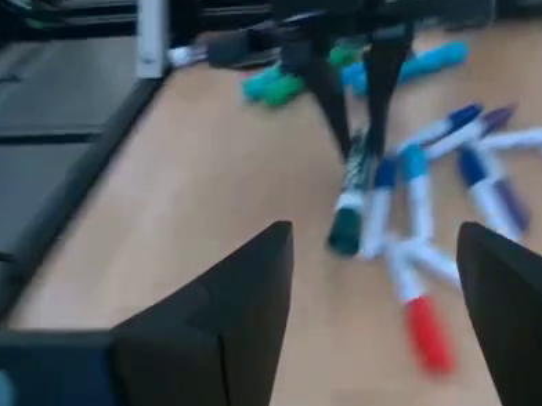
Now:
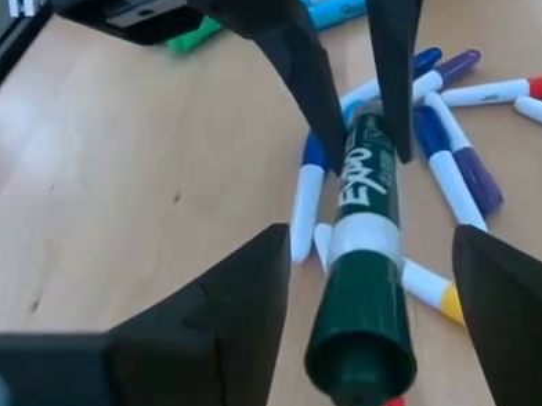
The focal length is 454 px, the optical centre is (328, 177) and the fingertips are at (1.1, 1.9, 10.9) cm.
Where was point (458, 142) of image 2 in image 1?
[493, 176]
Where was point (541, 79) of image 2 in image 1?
out of view
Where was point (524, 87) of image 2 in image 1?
out of view
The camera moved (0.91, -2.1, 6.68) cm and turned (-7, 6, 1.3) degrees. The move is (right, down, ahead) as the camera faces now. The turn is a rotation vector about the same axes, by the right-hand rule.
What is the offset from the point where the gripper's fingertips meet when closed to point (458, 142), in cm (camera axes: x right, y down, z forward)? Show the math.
In image 1: (493, 176)
Lens distortion: small
Without the rotation = (493, 176) rotated by (7, -6, -1.3) degrees = (441, 118)
Parallax in y = 118 - 142 = -24 px
Pixels from centre = 118 - 177 = -59 px
Depth = (focal length * move down - pixels from centre * move ahead) / parallax = (454 * (-2.1) - (-59) * 6.68) / (-24) = (-953.4 - (-394.12)) / (-24) = -559.28 / (-24) = 23.3 cm
Right of the camera = (x - centre x) * depth / focal length = (458 - 328) * 23.3 / 454 = 6.7 cm
Down from the camera = (y - centre y) * depth / focal length = (142 - 177) * 23.3 / 454 = -1.8 cm
From the fingertips = (right, down, depth) - fingertips = (6.7, -1.8, 23.3) - (1.1, 1.9, 10.9) = (5.6, -3.7, 12.4) cm
Between the fingers? no
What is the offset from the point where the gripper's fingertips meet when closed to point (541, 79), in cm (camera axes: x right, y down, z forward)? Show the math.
In image 1: out of view, so can't triangulate
Estimated depth ~ 26.3 cm
Right of the camera = (x - centre x) * depth / focal length = (541 - 328) * 26.3 / 454 = 12.3 cm
Down from the camera = (y - centre y) * depth / focal length = (79 - 177) * 26.3 / 454 = -5.7 cm
From the fingertips = (right, down, depth) - fingertips = (12.3, -5.7, 26.3) - (1.1, 1.9, 10.9) = (11.2, -7.6, 15.4) cm
Between the fingers? no
